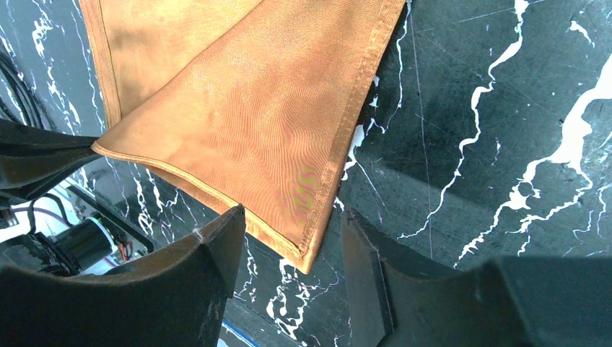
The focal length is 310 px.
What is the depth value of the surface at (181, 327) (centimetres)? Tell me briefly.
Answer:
Roughly 7.2 cm.
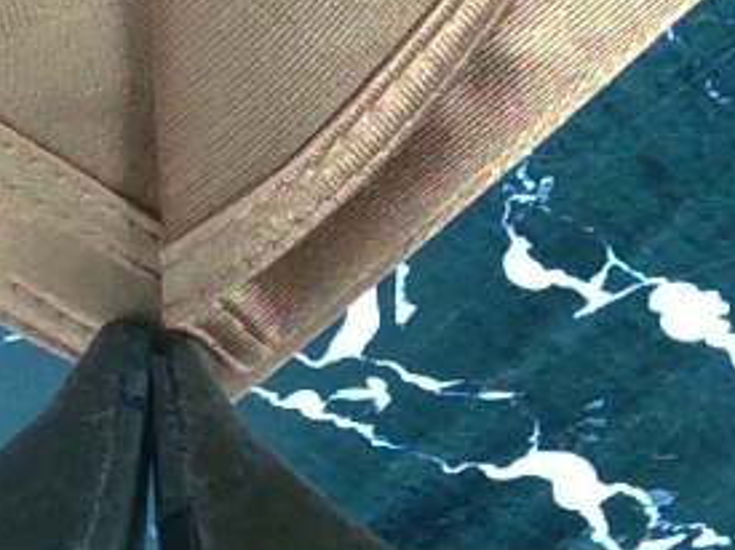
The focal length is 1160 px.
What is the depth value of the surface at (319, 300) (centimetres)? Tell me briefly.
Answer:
Roughly 14.5 cm.
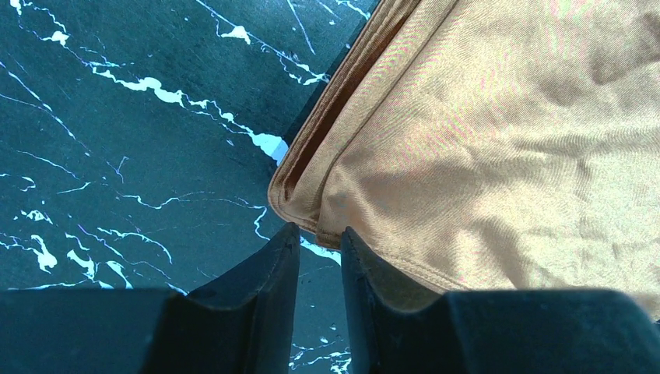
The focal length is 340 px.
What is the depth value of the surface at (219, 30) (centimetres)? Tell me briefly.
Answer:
Roughly 13.7 cm.
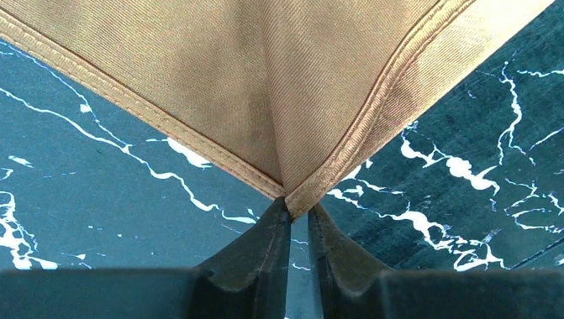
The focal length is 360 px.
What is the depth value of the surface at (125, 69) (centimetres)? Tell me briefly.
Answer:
Roughly 11.4 cm.
